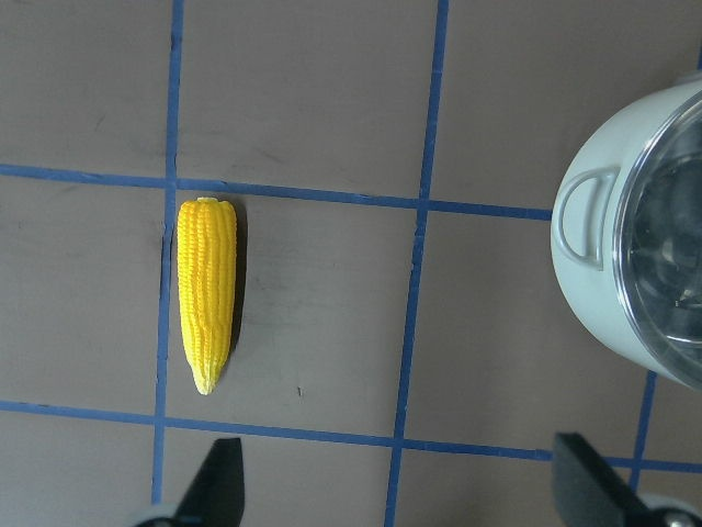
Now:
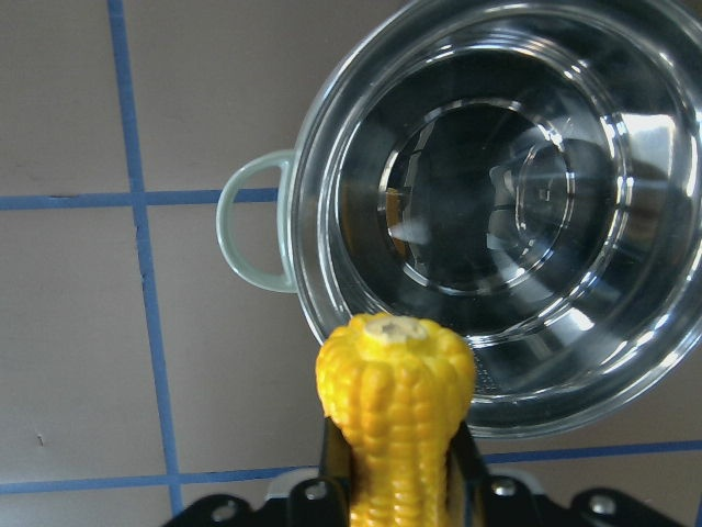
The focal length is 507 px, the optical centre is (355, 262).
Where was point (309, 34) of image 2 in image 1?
[574, 97]
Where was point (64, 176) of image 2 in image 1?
[372, 181]
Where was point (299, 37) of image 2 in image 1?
[566, 99]
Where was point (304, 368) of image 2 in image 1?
[525, 359]
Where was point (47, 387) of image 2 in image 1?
[317, 346]
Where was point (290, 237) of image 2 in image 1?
[618, 223]
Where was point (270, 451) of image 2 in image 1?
[483, 429]
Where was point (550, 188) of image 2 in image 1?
out of view
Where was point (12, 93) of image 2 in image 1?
[350, 118]
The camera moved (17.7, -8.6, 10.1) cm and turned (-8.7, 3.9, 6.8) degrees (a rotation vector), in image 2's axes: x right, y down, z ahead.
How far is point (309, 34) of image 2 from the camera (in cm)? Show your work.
In image 1: (574, 97)
Lens distortion: small
Without the rotation = (574, 97) rotated by (8.7, -3.9, -6.8) degrees = (521, -12)
Shift in x = 521 - 309 = 212 px
Pixels from centre = 521 - 355 = 166 px
Depth = (focal length × move right - pixels from centre × move ahead) / shift = (507 × 17.7 - 166 × 10.1) / 212 = (8973.9 - 1676.6) / 212 = 7297.3 / 212 = 34.4 cm
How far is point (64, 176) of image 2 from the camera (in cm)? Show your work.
In image 1: (372, 181)
Lens distortion: small
Without the rotation = (372, 181) rotated by (8.7, -3.9, -6.8) degrees = (323, 100)
Shift in x = 323 - 64 = 259 px
Pixels from centre = 323 - 355 = -32 px
Depth = (focal length × move right - pixels from centre × move ahead) / shift = (507 × 17.7 - (-32) × 10.1) / 259 = (8973.9 - (-323.2)) / 259 = 9297.1 / 259 = 35.9 cm
